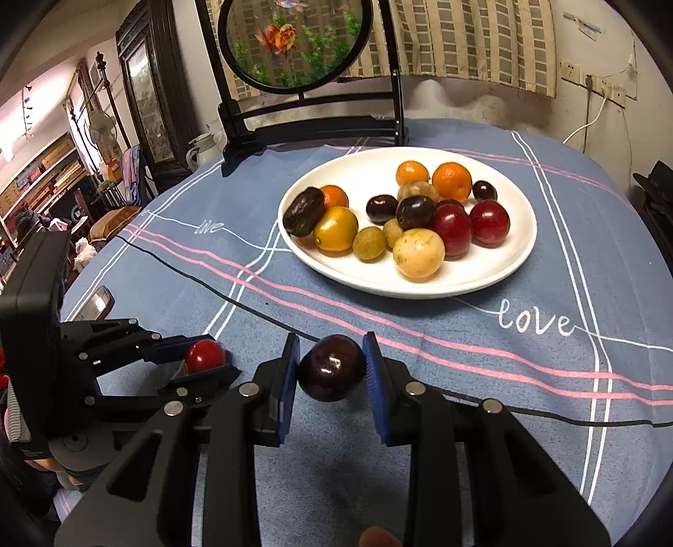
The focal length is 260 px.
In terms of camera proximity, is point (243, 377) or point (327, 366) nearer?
point (327, 366)

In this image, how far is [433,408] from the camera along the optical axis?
67 millimetres

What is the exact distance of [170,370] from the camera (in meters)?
0.177

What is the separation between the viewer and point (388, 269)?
0.671 feet

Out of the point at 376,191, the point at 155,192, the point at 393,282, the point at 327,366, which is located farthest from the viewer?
the point at 155,192

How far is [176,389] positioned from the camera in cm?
12.5

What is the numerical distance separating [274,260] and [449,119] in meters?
0.505

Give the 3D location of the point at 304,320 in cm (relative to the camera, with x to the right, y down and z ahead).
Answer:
(-2.2, 3.4, 19.2)

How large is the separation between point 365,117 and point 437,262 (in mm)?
329

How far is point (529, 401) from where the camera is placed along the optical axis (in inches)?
4.31

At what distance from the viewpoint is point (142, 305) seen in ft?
0.782

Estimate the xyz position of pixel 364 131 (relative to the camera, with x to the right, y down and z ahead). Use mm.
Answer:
(54, -245, 389)

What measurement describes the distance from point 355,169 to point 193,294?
0.800 ft

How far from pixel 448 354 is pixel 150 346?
0.206 meters

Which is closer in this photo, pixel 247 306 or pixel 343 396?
pixel 343 396

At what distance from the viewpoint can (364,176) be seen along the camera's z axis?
312mm

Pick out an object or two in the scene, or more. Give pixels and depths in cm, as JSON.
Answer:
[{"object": "plate", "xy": [511, 269], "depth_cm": 14.7}, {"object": "dark plum", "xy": [331, 367], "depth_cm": 10.4}]

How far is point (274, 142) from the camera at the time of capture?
461mm
